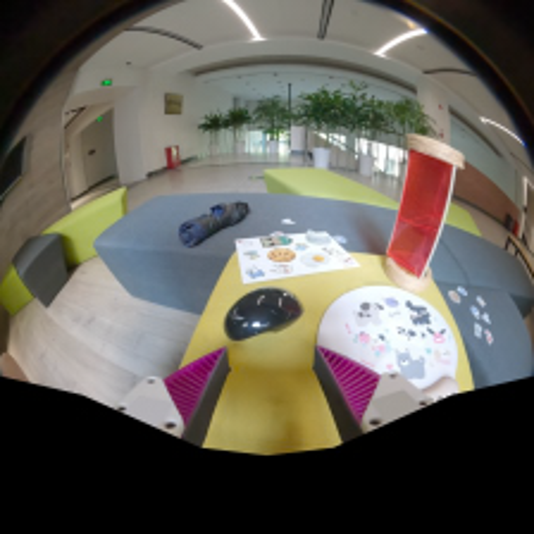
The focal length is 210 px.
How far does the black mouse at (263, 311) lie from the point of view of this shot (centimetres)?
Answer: 24.6
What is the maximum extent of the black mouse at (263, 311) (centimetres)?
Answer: 9.3
